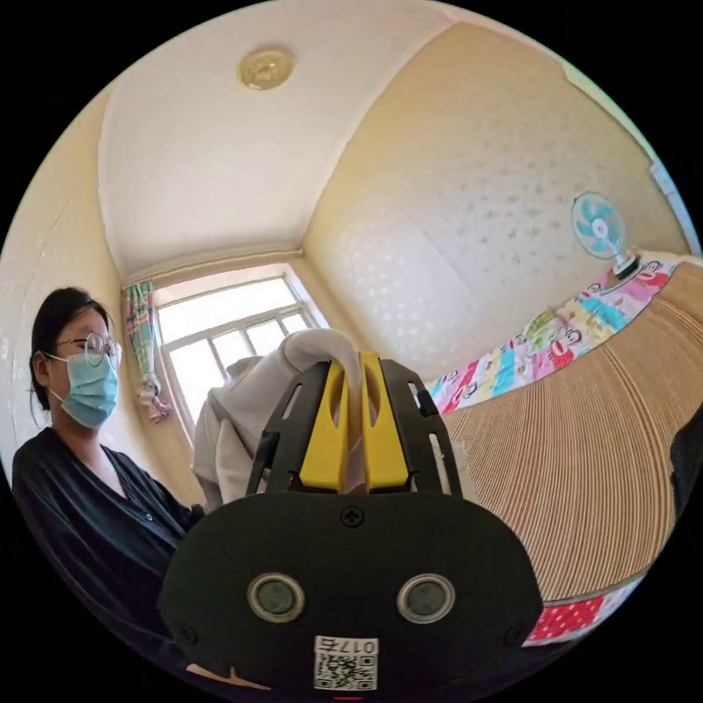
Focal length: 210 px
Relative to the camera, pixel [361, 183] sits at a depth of 1.92m.
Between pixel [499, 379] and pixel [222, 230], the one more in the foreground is pixel [499, 379].
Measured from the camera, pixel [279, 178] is 1.87m away.
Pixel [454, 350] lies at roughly 1.95m from the camera.
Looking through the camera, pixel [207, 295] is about 2.43m away.
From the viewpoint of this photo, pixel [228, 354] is 2.24m away.
